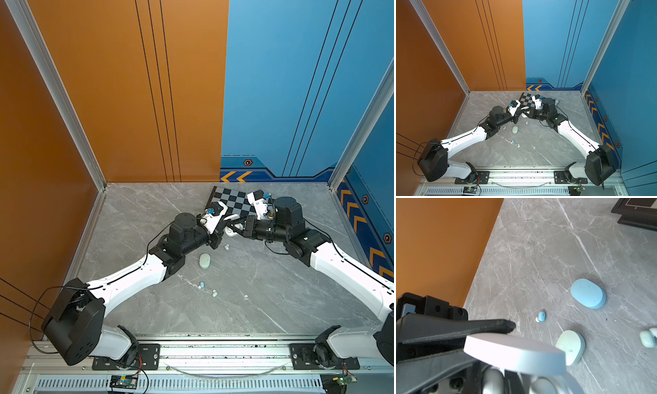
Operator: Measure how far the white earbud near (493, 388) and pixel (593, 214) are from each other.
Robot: Roughly 15.7 inches in a straight line.
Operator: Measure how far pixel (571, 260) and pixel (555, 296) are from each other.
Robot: Roughly 3.3 inches in a straight line.
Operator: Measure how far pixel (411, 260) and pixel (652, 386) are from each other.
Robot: Roughly 27.8 inches in a straight line.
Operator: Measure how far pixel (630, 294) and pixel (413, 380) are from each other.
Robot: Roughly 12.5 inches in a straight line.
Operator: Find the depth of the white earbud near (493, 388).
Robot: Estimated at 3.0 inches.
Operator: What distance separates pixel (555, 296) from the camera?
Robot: Looks like 15.2 inches.
